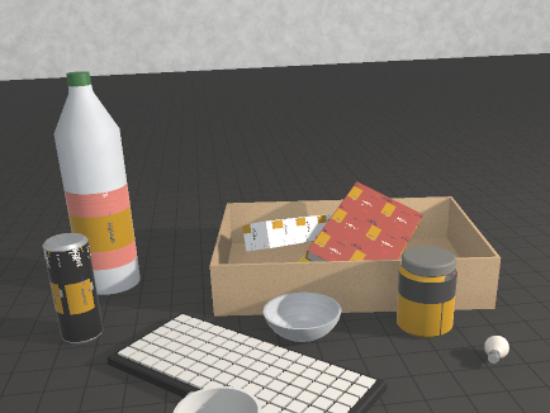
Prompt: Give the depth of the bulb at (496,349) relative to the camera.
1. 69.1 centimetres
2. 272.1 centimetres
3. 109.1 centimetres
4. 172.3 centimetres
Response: 1

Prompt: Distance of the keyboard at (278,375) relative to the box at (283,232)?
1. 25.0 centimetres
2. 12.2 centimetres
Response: 1

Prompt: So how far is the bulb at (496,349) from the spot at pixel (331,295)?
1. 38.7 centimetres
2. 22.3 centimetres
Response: 2

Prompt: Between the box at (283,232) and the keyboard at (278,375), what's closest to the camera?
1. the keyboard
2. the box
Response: 1

